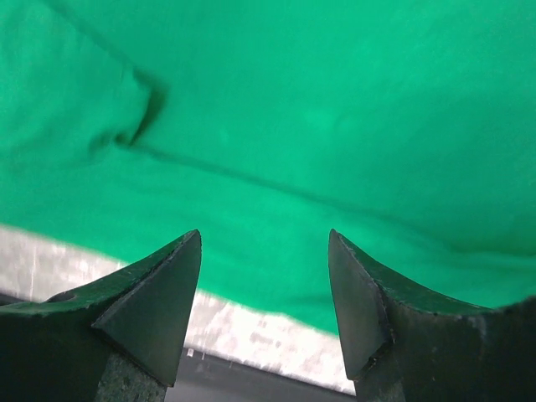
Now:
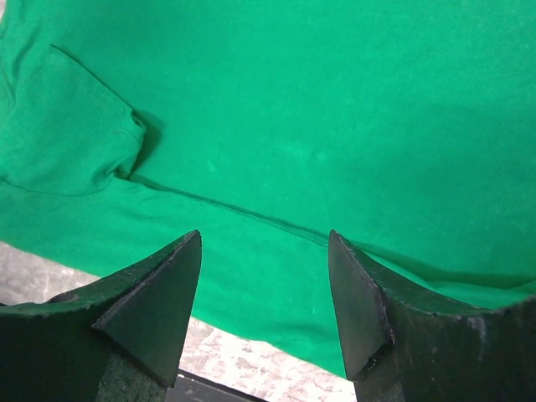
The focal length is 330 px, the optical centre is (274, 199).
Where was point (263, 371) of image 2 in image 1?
[278, 345]
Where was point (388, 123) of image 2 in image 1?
[416, 90]
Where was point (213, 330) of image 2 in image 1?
[225, 306]
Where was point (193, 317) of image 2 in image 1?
[203, 295]
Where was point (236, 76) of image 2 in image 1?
[253, 36]
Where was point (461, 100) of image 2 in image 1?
[493, 68]
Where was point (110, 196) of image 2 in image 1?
[108, 166]
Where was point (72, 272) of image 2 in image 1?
[64, 251]
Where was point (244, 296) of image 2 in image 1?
[260, 271]
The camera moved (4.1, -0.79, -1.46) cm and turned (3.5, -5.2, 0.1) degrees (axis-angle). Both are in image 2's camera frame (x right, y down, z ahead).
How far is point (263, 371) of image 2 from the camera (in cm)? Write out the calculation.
Same point in image 1: (278, 345)
Lens distortion: small
With the camera's turn undone = (278, 345) rotated by (-3.5, 5.2, -0.1) degrees = (309, 371)
Parallax in x = 309 - 263 = 46 px
Pixels from centre = 309 - 274 = 35 px
Depth = (focal length · move right - pixels from centre · move ahead) / parallax = (330 · 4.1 - 35 · (-1.46)) / 46 = (1353 - (-51.1)) / 46 = 1404.1 / 46 = 30.5 cm
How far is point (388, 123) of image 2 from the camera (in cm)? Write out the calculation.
Same point in image 1: (416, 90)
Lens distortion: small
With the camera's turn undone = (416, 90) rotated by (-3.5, 5.2, -0.1) degrees = (450, 107)
Parallax in x = 450 - 388 = 62 px
Pixels from centre = 450 - 274 = 176 px
Depth = (focal length · move right - pixels from centre · move ahead) / parallax = (330 · 4.1 - 176 · (-1.46)) / 62 = (1353 - (-256.96)) / 62 = 1609.96 / 62 = 26.0 cm
